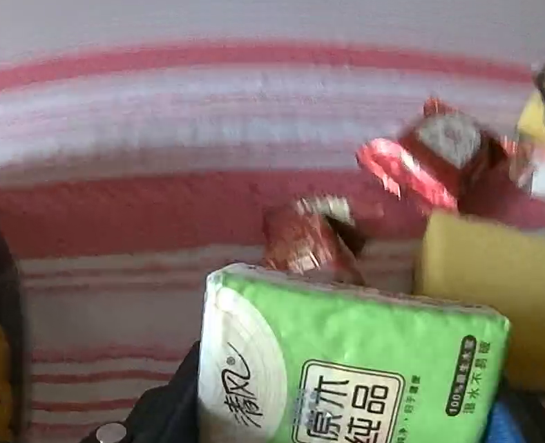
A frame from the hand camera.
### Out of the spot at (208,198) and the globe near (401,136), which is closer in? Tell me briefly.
I don't see the globe anywhere in the frame.

